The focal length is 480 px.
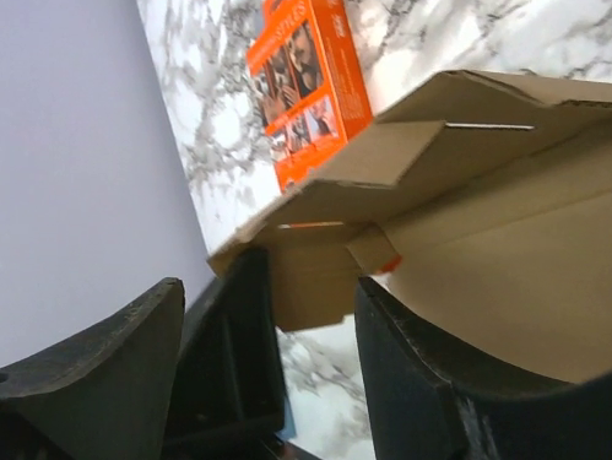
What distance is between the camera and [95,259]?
63.0 centimetres

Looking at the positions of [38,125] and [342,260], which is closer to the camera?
[342,260]

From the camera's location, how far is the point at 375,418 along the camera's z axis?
0.389 ft

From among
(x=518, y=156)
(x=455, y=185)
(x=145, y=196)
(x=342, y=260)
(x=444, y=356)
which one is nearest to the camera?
(x=444, y=356)

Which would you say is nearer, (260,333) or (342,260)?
(260,333)

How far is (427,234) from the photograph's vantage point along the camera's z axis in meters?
0.254

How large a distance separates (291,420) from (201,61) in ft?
1.321

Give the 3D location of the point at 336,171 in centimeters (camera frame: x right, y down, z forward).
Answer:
(0.8, -1.5, 12.6)

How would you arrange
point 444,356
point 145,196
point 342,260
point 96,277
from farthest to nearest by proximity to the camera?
point 145,196 > point 96,277 > point 342,260 > point 444,356

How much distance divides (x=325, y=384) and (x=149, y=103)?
489 mm

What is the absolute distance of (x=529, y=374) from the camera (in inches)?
3.04

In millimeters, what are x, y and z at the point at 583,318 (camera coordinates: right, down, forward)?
(113, 36, 199)

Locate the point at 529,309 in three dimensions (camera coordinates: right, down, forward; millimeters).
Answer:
(100, 36, 219)

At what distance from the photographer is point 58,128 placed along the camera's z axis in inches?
25.19

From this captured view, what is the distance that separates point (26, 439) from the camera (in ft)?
0.195

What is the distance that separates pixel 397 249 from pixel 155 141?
20.46 inches

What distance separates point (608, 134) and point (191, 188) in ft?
1.810

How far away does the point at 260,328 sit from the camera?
0.773 feet

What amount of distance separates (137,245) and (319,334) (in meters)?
0.347

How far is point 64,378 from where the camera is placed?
0.076 meters

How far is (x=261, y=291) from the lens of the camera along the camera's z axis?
23.7 cm

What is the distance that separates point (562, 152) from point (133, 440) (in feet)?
0.572

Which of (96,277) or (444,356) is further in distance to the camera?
(96,277)
